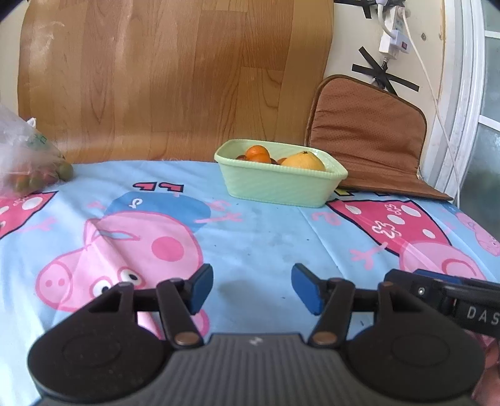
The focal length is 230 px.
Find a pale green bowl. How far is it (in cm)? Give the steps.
Pixel: (281, 184)
Edge pixels: (219, 166), (341, 180)
Size in the image = √((341 − 219)² + (180 − 166)²) = 123 px
True size ≈ 15.5 cm
Depth = focal length × true size ÷ size in the image = 230 × 15.5 ÷ 123 = 29.0 cm
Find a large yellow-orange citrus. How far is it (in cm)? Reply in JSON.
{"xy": [303, 161], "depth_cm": 29.6}
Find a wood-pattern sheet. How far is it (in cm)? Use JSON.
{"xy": [175, 78], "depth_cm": 39.1}
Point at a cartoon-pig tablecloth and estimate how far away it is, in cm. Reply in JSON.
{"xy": [250, 237], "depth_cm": 23.2}
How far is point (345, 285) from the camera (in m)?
0.097
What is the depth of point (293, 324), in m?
0.148
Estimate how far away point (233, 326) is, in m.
0.142
